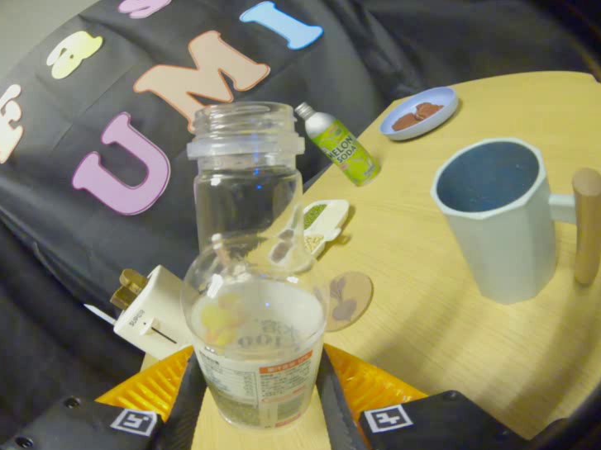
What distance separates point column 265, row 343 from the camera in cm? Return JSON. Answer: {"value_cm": 8.7}
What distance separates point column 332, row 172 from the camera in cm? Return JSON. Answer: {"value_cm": 63.3}
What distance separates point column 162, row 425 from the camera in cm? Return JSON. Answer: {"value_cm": 5.6}
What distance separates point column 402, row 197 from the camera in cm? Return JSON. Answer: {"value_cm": 37.4}
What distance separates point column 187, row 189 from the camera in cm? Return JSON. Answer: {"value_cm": 71.3}
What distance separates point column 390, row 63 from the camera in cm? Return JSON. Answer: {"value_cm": 76.5}
